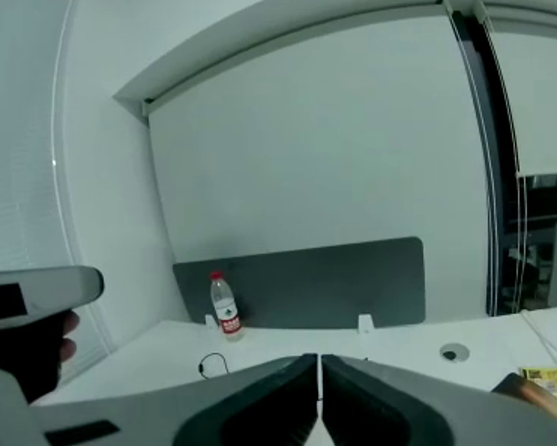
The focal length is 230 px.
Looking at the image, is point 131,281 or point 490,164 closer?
point 490,164

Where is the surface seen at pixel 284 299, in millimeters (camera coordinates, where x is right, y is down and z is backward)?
(13, 216, -618)

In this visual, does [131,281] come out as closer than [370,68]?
No

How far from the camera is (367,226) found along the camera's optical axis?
2.195ft

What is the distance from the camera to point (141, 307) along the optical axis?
869mm

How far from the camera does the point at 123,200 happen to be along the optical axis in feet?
2.94

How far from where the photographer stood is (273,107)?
746 millimetres

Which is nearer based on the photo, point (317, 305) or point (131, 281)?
point (317, 305)

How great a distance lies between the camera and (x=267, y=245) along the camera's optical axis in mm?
821

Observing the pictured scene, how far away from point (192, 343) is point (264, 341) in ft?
0.85

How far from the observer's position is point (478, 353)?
0.32m

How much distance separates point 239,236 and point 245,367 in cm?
47.5

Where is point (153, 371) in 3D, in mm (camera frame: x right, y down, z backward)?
(-379, 416, -553)

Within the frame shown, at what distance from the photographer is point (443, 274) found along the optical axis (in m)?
0.58

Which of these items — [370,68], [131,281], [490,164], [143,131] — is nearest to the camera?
[490,164]

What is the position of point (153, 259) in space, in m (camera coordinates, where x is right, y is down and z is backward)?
(-0.557, 0.149, -0.964)

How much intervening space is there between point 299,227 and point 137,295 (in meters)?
0.73

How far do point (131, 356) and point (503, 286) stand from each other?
1.32m

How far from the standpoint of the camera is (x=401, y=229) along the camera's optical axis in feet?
2.05

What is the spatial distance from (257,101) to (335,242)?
561 mm

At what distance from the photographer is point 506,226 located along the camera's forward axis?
1.710ft

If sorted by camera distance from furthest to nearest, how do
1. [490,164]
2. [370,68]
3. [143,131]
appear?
[143,131], [370,68], [490,164]

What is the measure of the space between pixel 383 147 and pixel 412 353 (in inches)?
22.48
